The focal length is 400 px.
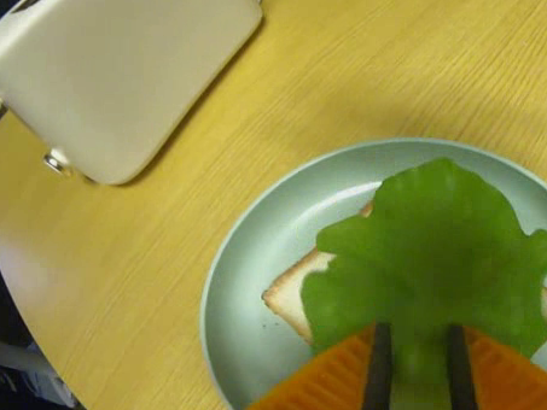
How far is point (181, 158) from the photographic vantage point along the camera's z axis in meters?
0.30

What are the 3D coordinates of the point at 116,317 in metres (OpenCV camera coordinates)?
(-0.119, 0.089, 0.258)

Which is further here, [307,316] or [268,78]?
[268,78]

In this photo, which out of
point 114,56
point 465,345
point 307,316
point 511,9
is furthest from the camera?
point 511,9

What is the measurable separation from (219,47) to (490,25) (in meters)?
0.23

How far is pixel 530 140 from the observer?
0.664ft

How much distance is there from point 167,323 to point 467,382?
192 mm

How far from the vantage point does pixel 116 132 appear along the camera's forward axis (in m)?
0.26

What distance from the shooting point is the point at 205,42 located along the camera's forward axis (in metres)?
0.28

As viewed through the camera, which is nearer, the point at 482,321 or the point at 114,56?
the point at 482,321

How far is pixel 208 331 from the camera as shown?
18.3 cm

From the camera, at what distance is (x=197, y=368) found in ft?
0.72

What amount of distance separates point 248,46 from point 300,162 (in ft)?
0.53

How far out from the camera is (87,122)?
239 mm

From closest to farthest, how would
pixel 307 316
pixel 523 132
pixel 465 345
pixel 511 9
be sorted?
pixel 465 345, pixel 307 316, pixel 523 132, pixel 511 9

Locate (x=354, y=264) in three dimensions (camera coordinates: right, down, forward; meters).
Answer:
(0.034, 0.030, 0.168)

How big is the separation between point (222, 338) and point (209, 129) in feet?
0.59

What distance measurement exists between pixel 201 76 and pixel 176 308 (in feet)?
0.63

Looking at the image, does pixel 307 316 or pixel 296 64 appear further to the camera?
pixel 296 64

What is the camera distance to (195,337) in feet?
0.75

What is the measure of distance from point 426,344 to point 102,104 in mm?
242

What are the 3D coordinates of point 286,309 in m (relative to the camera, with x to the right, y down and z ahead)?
(0.003, 0.054, 0.175)

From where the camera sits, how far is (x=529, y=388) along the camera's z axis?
0.08 m
